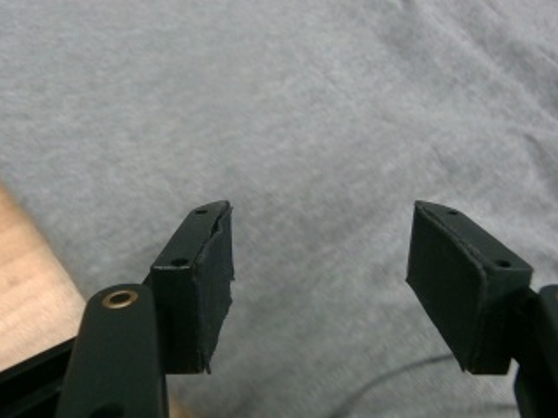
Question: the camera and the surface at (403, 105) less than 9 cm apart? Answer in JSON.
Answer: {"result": false}

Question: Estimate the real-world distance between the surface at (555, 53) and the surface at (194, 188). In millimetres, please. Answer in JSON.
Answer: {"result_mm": 224}

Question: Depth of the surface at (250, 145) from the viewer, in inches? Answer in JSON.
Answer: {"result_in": 6.4}

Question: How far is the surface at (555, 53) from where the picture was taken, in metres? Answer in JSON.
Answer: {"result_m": 0.219}

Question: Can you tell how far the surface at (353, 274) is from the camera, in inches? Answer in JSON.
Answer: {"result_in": 5.5}

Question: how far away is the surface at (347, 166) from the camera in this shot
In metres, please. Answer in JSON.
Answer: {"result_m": 0.163}

